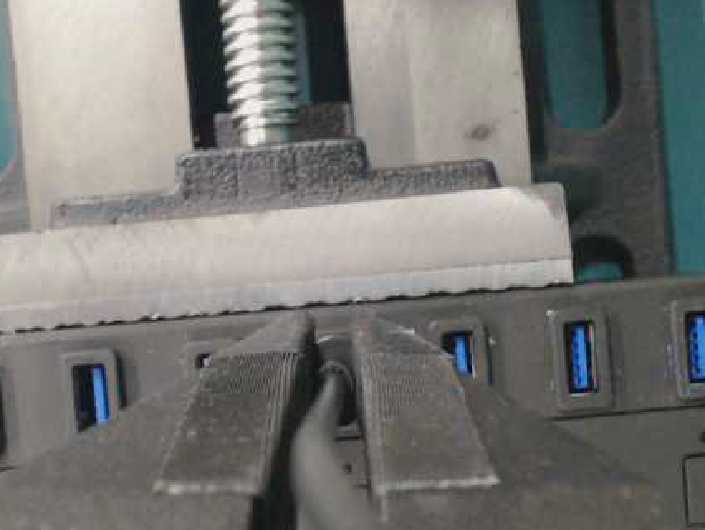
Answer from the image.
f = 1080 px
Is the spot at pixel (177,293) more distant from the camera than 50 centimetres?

no

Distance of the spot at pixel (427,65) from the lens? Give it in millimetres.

approx. 213 millimetres

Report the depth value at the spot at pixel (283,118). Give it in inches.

approx. 7.8 inches

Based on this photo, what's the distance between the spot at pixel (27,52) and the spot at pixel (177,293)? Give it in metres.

approx. 0.062 metres

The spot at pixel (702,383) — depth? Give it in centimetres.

approx. 18.7 centimetres

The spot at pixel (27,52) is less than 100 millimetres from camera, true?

no

